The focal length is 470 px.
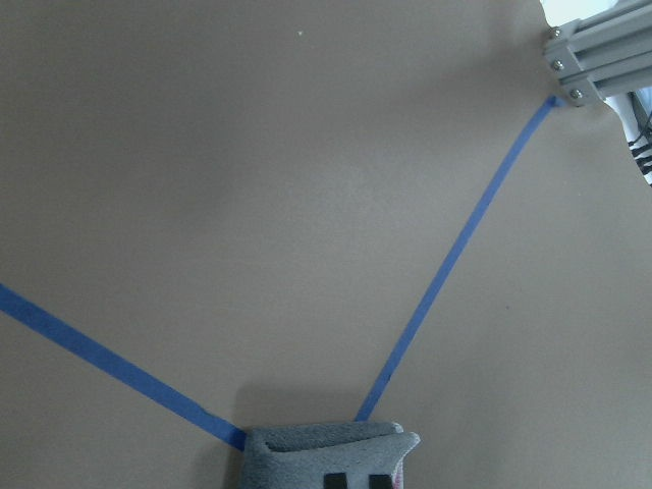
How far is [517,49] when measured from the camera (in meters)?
0.382

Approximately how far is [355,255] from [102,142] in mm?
164

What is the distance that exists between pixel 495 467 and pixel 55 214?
0.367m

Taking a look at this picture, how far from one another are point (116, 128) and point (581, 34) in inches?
13.70

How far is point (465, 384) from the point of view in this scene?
36.6cm

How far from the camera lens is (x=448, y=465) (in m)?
0.361

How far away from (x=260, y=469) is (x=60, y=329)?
13.0cm

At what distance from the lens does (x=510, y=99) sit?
0.380 meters

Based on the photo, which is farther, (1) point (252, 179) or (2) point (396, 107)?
(2) point (396, 107)

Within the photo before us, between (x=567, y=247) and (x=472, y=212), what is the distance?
0.118 meters

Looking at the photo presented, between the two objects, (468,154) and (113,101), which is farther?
(468,154)

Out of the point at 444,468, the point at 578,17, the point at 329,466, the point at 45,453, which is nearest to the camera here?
the point at 45,453

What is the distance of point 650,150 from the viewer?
582 millimetres

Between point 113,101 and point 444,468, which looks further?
point 444,468

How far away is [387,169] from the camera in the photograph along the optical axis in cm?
32.7

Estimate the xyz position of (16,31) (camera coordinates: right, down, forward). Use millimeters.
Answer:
(-148, -103, 224)

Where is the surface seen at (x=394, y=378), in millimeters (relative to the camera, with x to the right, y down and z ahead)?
(49, 93, 334)

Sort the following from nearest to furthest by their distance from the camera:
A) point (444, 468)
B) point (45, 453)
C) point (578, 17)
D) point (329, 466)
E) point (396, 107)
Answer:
point (45, 453) < point (329, 466) < point (396, 107) < point (444, 468) < point (578, 17)

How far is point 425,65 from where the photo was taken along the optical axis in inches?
13.37

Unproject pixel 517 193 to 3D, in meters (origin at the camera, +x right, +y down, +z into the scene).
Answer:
(0.156, -0.044, 0.387)

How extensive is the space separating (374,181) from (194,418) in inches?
7.32

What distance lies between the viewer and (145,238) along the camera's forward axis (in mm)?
254

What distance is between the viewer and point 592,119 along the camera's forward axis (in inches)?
16.87
